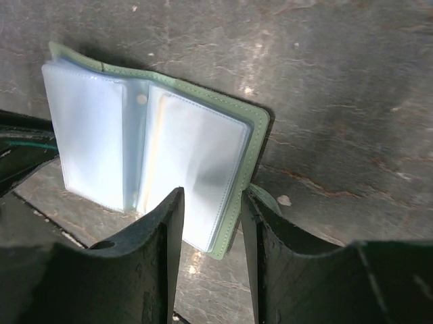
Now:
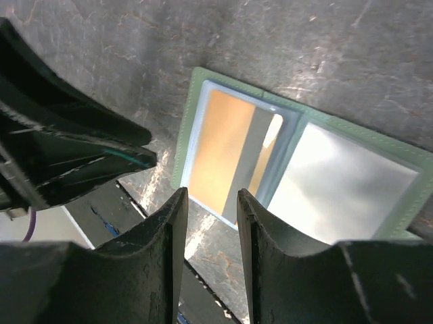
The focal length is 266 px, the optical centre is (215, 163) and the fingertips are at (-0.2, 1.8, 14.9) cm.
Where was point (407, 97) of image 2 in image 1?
[229, 59]
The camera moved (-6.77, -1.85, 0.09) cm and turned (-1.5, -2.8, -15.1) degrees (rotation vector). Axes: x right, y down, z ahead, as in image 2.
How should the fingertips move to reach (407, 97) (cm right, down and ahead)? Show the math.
Match in image 1: (229, 59)
Lens distortion: small
Without the rotation = (229, 59) rotated by (1.5, 2.8, 15.1) degrees = (270, 59)
Disparity in x = 270 - 407 = -137 px
Pixels from centre = 270 - 215 = 55 px
Depth = (focal length * move right - pixels from centre * move ahead) / disparity = (266 * (-6.77) - 55 * 0.09) / (-137) = (-1800.82 - 4.95) / (-137) = -1805.77 / (-137) = 13.2 cm
Right of the camera: about 9.7 cm
Down from the camera: about -3.3 cm
From the fingertips = (right, down, depth) - fingertips = (9.7, -3.3, 13.2) - (-0.2, 1.8, 14.9) = (9.9, -5.1, -1.7) cm
Between the fingers? no
